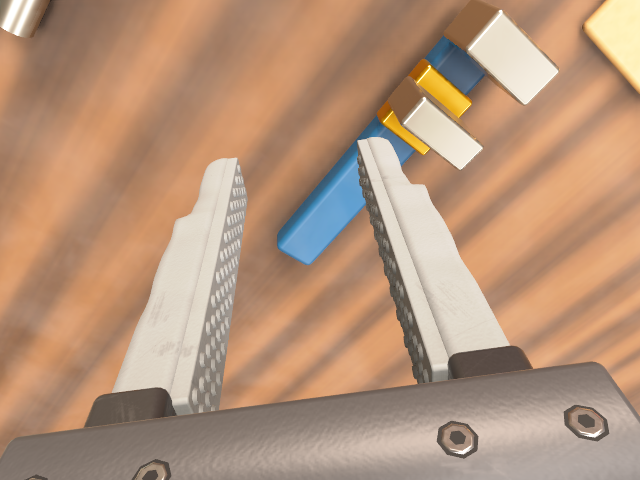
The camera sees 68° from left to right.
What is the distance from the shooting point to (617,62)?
244 millimetres

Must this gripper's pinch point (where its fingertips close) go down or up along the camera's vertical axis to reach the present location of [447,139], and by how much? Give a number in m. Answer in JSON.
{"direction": "up", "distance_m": 0.020}

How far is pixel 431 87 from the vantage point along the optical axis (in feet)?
0.749

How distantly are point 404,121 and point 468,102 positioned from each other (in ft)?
0.160

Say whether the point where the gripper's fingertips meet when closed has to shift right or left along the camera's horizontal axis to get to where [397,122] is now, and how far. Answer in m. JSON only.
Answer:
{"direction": "right", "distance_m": 0.046}

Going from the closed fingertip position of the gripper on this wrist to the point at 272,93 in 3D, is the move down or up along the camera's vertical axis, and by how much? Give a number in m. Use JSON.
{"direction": "up", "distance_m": 0.052}

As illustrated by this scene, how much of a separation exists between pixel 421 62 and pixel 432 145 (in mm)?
47

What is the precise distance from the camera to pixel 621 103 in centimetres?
26.3

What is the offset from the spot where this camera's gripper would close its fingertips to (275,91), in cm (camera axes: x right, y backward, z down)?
(-1.6, -8.0, -5.3)

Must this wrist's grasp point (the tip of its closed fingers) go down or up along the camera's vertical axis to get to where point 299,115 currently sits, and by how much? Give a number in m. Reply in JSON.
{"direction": "up", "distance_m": 0.042}

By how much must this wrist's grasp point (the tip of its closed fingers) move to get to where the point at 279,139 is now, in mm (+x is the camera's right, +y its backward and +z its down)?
(-16, -95, -31)

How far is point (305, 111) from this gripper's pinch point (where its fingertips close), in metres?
0.098

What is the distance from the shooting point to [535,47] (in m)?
0.192

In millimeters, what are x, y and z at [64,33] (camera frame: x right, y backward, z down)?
(-121, -224, -98)

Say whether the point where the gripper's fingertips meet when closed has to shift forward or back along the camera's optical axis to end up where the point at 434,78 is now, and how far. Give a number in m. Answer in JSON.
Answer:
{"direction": "forward", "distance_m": 0.060}

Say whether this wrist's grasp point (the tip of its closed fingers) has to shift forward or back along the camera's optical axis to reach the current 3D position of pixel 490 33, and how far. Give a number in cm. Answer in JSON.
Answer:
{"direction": "forward", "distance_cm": 2.1}

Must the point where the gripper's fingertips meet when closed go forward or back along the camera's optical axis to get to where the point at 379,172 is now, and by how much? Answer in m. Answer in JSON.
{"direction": "back", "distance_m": 0.028}

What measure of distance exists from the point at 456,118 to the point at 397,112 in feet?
0.102

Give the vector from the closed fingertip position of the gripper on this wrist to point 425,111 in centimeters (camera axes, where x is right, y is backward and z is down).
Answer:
(5.2, -3.7, -3.1)

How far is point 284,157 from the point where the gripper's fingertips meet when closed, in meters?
0.105
